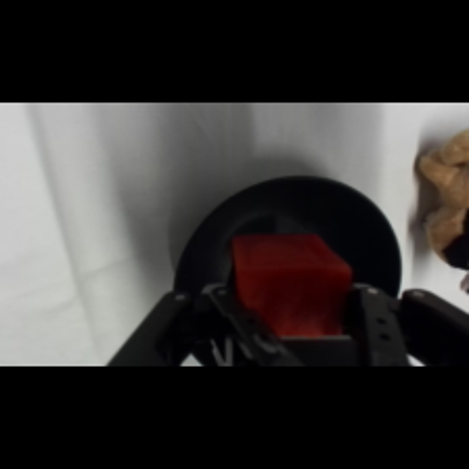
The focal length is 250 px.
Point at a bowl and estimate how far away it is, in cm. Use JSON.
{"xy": [371, 225], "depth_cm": 18.4}
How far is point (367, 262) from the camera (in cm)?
20.3
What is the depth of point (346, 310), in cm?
12.2
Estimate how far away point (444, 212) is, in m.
0.220
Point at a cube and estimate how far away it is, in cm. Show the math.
Pixel: (287, 285)
Edges: (235, 285), (350, 285)
Span in pixels = 350 - 235 = 115 px
Actual span ≈ 5.4 cm
Distance from the camera = focal length * actual span / span in pixels = 250 * 5.4 / 115 = 11.7 cm
